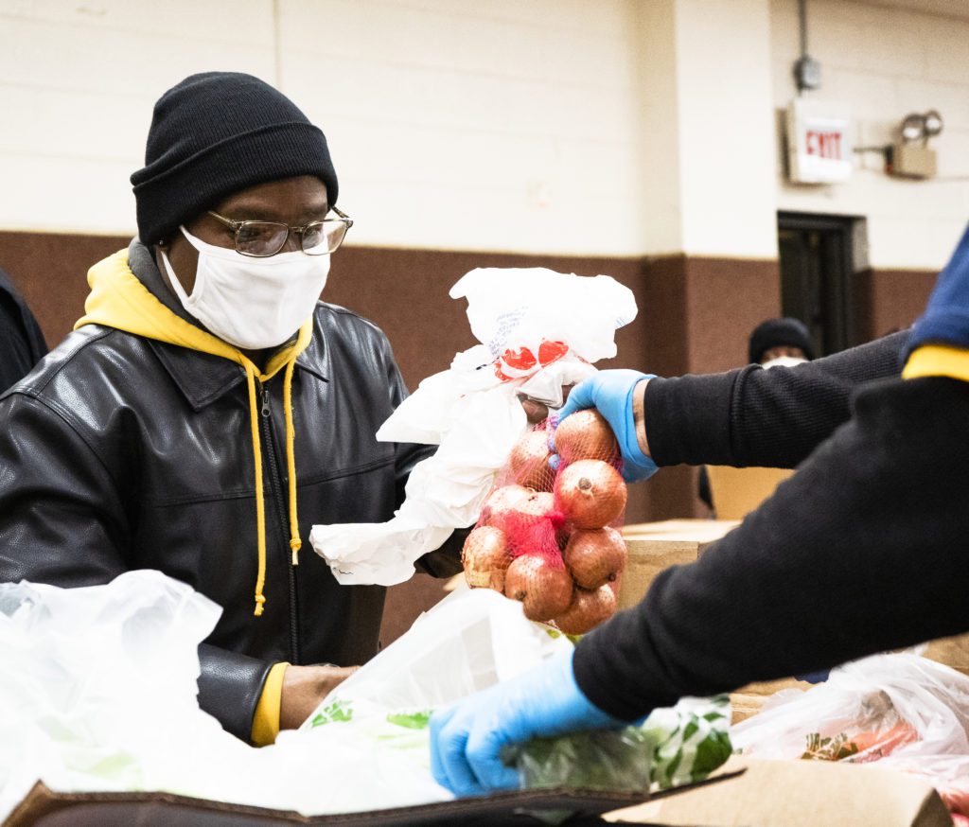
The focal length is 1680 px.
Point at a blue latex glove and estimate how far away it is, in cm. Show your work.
Pixel: (508, 725)
Opposite edges: (431, 767), (577, 688)
Apparent size = √((577 − 431)² + (767 − 688)²) = 166 px
Physical size ≈ 13.1 cm
Distance from the camera = focal length × physical size / apparent size = 1680 × 13.1 / 166 = 132.6 cm
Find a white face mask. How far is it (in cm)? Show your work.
Pixel: (251, 292)
Opposite edges: (171, 287), (319, 296)
Apparent size = √((319 − 171)² + (296 − 287)²) = 148 px
Physical size ≈ 15.9 cm
Distance from the camera = focal length × physical size / apparent size = 1680 × 15.9 / 148 = 180.5 cm
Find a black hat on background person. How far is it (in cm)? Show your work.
Pixel: (222, 149)
Opposite edges: (131, 182), (306, 116)
Apparent size = √((306 − 131)² + (182 − 116)²) = 187 px
Physical size ≈ 19.5 cm
Distance from the camera = focal length × physical size / apparent size = 1680 × 19.5 / 187 = 175.2 cm
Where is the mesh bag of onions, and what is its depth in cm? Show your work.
Pixel: (554, 525)
Opposite edges: (540, 620), (575, 413)
Apparent size = √((575 − 540)² + (620 − 413)²) = 210 px
Physical size ≈ 19.6 cm
Distance from the camera = focal length × physical size / apparent size = 1680 × 19.6 / 210 = 156.8 cm
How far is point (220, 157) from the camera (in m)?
1.737
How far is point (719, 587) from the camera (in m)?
1.231
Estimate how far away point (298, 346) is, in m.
1.889
